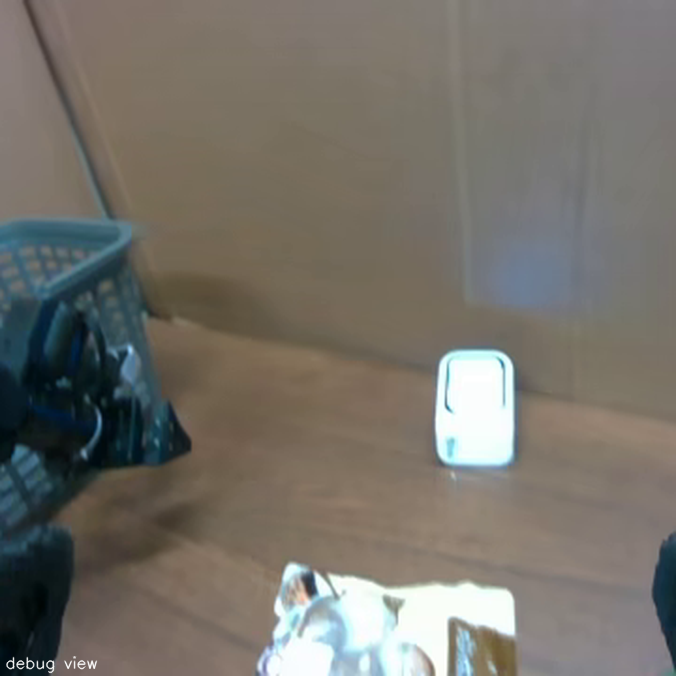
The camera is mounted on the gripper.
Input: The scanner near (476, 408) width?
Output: Approximately 9.2cm
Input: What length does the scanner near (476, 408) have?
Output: Approximately 14.4cm
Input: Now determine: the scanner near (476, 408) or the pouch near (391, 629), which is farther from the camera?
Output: The scanner
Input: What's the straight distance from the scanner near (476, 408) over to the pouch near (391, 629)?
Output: Approximately 27.1cm
